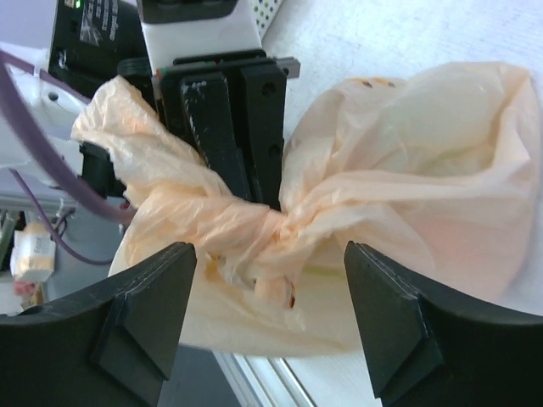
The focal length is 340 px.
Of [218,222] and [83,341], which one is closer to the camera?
[83,341]

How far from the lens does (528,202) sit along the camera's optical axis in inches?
8.88

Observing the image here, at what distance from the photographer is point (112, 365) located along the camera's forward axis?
0.075 m

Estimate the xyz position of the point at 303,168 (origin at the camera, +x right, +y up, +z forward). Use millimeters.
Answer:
(18, 18, 180)

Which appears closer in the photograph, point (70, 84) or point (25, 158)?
point (70, 84)

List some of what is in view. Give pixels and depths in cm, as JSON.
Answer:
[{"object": "tight knot", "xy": [248, 223], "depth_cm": 16.1}]

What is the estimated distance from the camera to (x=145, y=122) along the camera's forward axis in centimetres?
16.5

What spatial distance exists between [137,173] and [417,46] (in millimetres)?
286

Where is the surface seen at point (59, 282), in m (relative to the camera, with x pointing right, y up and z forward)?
(-0.548, -0.210, 0.862)

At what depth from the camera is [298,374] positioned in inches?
13.73

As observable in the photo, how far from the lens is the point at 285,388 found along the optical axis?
357 millimetres

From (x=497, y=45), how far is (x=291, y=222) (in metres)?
0.244

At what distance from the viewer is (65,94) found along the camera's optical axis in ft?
0.857

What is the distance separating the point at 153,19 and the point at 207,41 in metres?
0.026

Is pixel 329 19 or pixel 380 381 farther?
pixel 329 19

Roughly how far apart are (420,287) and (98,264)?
74.3 cm

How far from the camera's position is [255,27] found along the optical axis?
0.551 feet

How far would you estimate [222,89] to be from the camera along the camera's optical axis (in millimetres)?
157
